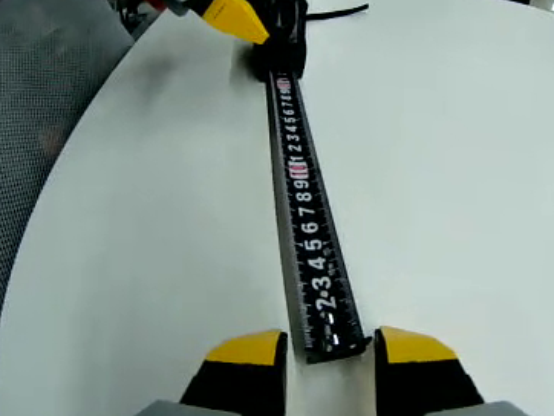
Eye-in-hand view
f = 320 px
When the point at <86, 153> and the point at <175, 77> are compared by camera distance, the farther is the point at <175, 77>.
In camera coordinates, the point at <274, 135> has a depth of 209 mm.
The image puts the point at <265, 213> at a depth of 179 mm.
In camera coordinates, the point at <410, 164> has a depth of 193 mm.
